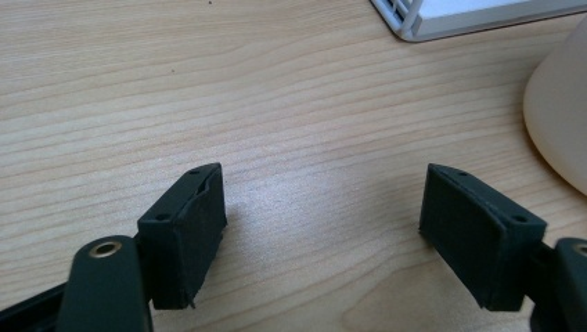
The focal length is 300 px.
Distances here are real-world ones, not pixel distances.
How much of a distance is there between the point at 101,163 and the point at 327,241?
91 mm

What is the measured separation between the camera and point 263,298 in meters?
0.09

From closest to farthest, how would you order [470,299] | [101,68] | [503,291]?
[503,291] < [470,299] < [101,68]

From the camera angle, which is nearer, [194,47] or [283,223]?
[283,223]

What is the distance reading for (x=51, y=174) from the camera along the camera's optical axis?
114 millimetres

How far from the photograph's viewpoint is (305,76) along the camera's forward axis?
0.14m

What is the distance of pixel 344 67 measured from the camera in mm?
143

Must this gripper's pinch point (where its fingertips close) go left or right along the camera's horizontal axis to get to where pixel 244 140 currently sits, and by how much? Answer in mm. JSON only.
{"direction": "left", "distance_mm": 30}

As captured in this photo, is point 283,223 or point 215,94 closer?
point 283,223

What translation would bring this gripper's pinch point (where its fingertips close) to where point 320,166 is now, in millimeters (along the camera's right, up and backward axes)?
(1, 7, -3)

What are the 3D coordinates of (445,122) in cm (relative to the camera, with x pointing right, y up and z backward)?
(6.4, 1.9, -12.7)

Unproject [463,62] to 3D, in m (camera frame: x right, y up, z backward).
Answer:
(0.082, 0.050, -0.145)

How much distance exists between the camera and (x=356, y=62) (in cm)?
14.5

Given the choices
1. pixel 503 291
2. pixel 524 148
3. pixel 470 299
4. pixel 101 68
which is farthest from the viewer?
pixel 101 68

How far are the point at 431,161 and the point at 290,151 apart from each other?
0.182ft

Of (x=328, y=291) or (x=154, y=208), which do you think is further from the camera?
(x=328, y=291)

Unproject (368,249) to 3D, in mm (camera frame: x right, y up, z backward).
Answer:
(25, -28, -101)

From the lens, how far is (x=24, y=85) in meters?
0.14

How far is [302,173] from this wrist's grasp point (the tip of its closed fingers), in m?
0.008

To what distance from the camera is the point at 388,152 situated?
119mm

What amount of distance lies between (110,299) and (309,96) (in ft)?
0.35

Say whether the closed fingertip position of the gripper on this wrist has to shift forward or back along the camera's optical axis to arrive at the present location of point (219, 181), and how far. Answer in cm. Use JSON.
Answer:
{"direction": "back", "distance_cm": 2.7}

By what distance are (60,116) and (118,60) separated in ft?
0.12

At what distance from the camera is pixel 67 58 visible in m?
0.14

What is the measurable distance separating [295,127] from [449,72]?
8.0cm

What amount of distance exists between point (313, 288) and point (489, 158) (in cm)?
8.6

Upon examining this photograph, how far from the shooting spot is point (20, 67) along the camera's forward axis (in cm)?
14.2
